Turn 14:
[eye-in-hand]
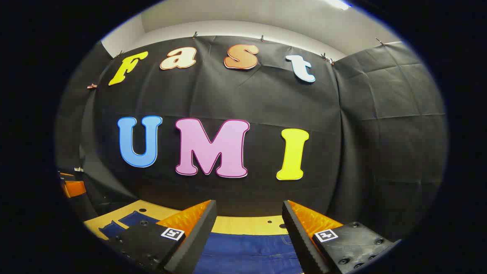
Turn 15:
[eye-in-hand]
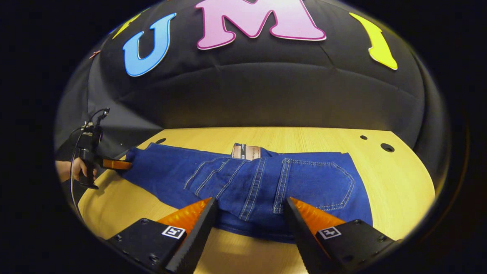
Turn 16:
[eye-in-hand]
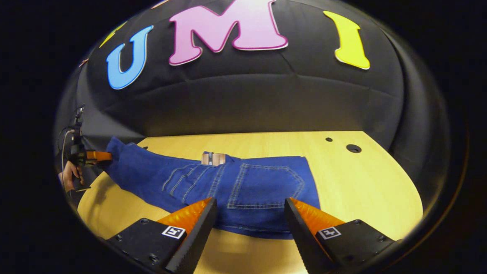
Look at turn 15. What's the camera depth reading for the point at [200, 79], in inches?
~15.3 in
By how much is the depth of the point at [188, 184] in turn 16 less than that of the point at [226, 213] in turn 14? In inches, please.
13.5 in
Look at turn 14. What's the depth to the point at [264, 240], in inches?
~15.1 in
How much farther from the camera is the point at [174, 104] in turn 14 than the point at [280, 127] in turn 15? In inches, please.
3.3 in
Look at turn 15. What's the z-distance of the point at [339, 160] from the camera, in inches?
~8.1 in
